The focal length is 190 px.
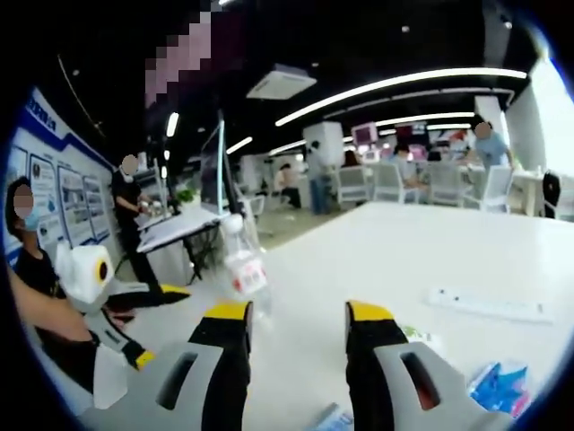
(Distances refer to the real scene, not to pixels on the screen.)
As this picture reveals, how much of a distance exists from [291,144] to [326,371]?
5400mm

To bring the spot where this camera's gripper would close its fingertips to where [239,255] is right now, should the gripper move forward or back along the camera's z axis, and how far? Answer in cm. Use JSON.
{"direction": "forward", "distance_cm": 13.0}

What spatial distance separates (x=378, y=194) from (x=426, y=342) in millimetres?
2533

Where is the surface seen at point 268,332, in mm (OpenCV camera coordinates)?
(-42, 177, 256)

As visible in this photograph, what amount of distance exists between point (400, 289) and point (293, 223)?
11.090 ft

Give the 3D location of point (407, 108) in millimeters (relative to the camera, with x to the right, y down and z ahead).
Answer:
(3454, -3411, 4420)

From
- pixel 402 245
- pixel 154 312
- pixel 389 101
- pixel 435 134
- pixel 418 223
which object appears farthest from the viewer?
pixel 389 101

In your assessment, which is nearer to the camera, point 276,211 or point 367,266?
point 367,266

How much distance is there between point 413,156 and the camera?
2.646 metres

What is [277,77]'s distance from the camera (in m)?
2.347

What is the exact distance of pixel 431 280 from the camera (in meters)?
0.279

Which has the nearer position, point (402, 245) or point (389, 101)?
point (402, 245)

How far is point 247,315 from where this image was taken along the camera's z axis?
8.5cm

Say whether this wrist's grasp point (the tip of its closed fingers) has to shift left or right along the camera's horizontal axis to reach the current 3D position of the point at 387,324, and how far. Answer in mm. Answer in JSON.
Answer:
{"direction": "right", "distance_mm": 34}

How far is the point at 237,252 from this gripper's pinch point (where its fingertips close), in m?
0.161

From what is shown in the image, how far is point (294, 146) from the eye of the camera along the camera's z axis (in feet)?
16.538

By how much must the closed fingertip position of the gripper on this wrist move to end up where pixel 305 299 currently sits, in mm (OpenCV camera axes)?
(6, 92, 198)

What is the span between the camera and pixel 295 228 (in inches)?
130.53

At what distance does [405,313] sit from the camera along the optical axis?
230 millimetres

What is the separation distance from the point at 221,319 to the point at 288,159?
5.113m

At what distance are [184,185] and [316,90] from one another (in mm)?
3972

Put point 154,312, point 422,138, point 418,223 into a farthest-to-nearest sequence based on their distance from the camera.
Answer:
1. point 422,138
2. point 418,223
3. point 154,312

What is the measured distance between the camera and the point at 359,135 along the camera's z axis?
312.0 cm

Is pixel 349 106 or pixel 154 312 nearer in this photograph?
pixel 154 312

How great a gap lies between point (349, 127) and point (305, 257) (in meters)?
5.475

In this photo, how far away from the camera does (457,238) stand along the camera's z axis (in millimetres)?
382

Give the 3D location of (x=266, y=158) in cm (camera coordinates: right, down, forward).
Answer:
(-78.4, -161.7, 492.4)
